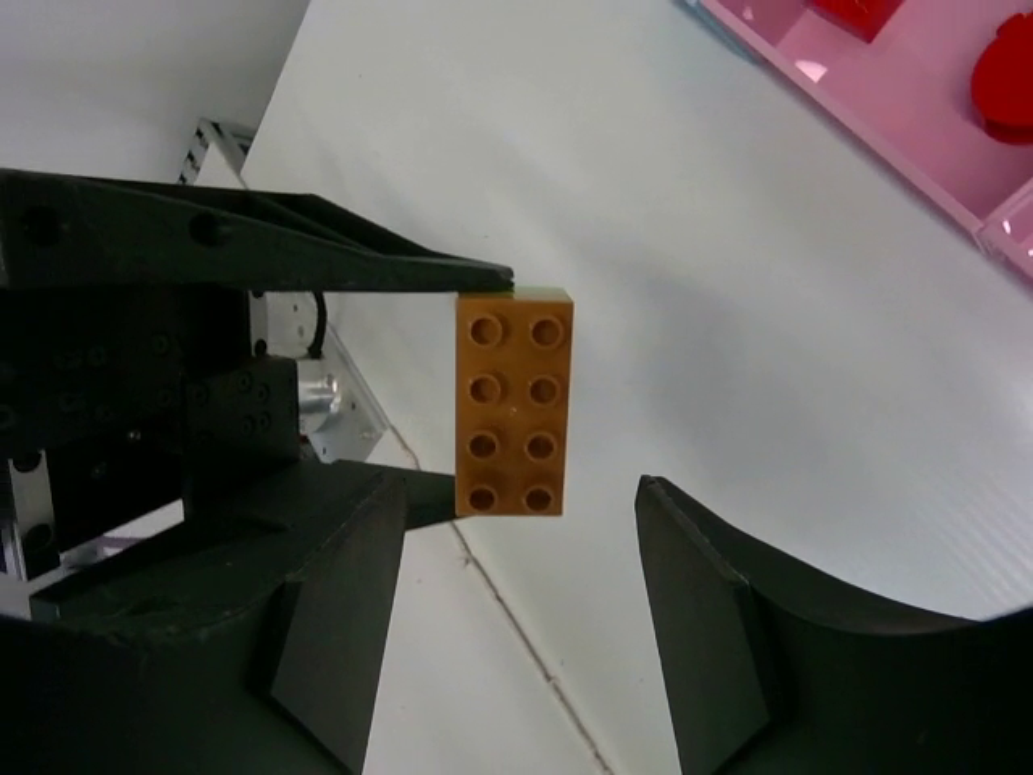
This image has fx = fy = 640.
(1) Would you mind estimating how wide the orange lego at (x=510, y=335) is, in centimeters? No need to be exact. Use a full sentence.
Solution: The physical width of the orange lego at (x=510, y=335) comes out to 3 cm.
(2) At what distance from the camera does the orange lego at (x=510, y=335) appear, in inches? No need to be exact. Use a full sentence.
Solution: The orange lego at (x=510, y=335) lies at roughly 7 in from the camera.
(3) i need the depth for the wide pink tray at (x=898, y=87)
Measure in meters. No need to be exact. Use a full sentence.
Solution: The wide pink tray at (x=898, y=87) appears at a camera distance of 0.28 m.
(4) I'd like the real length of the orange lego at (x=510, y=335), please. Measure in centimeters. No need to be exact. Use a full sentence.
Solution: Measured along its longest side, the orange lego at (x=510, y=335) is about 6 cm.
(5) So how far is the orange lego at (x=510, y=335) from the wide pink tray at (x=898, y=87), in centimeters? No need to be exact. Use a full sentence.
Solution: From the orange lego at (x=510, y=335) to the wide pink tray at (x=898, y=87) it is 24 cm.
